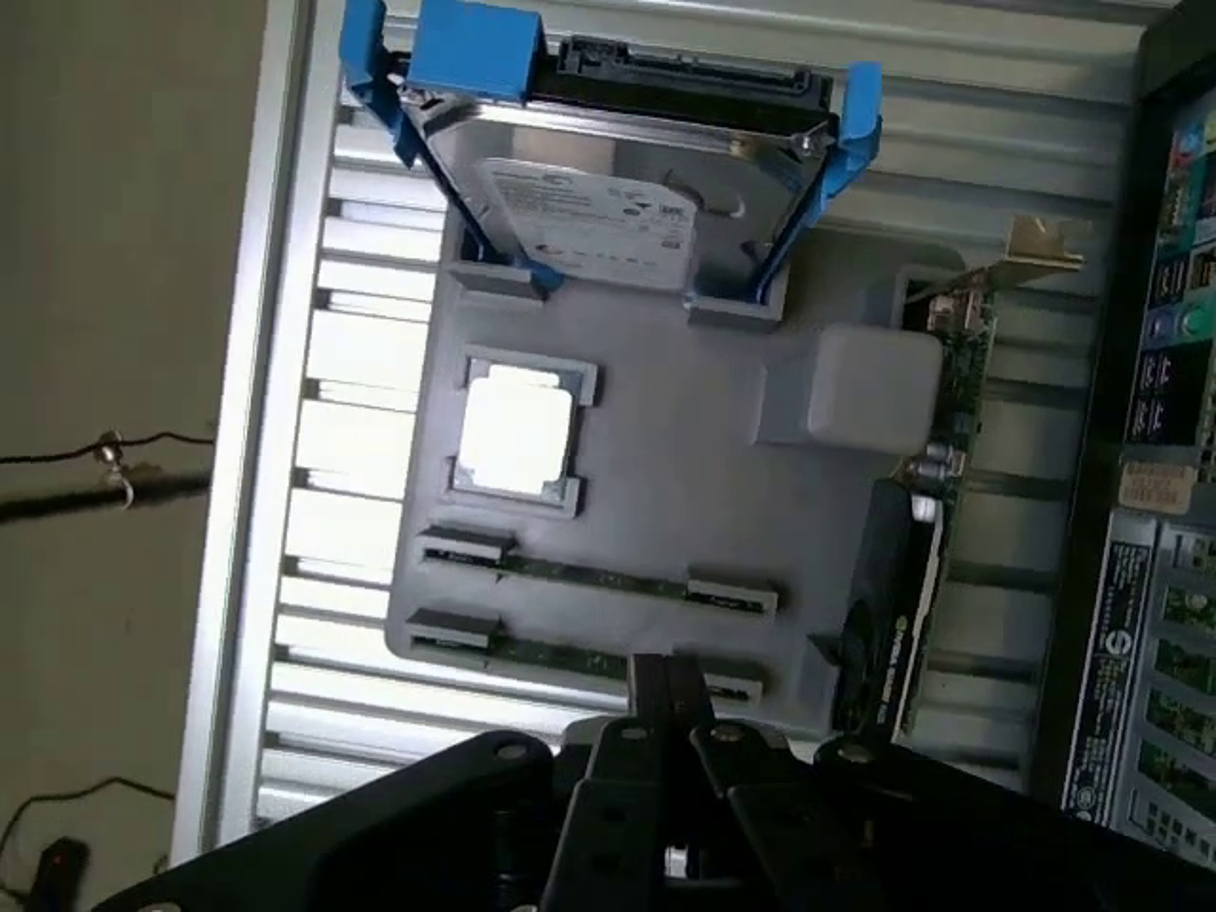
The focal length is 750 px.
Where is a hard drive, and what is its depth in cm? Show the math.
Position in the image: (618, 166)
Opposite edges: (386, 126), (835, 194)
Apparent size = √((835 - 386)² + (194 - 126)²) = 454 px
Actual size ≈ 11.1 cm
Depth = focal length × actual size / apparent size = 750 × 11.1 / 454 = 18.3 cm
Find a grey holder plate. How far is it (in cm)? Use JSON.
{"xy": [681, 493], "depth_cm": 31.2}
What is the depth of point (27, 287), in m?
1.28
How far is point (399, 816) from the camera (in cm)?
8.7
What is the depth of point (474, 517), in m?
0.32
